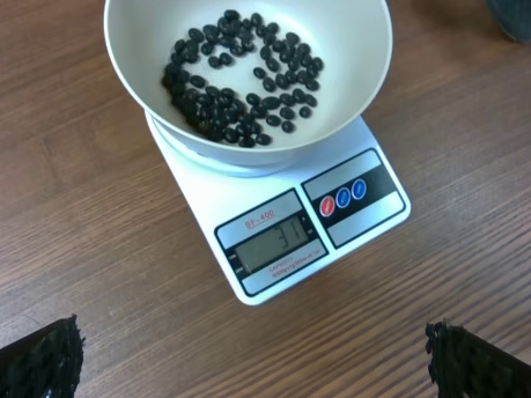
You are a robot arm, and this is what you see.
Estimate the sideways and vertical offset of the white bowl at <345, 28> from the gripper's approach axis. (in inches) right: 2 and up: 3
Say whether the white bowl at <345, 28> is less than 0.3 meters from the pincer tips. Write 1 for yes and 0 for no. 1
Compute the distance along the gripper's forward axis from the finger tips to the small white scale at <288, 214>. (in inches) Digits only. 7
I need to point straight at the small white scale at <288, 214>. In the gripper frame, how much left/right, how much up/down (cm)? right: 2 and down: 5
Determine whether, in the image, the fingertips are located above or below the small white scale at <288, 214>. below
